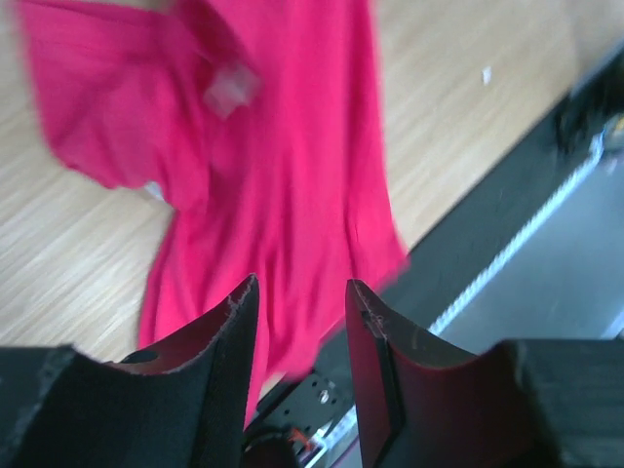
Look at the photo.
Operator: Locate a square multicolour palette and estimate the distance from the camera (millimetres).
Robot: This image doesn't seem to have a square multicolour palette in it.
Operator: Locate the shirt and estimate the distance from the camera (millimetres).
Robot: (x=283, y=145), 302 mm
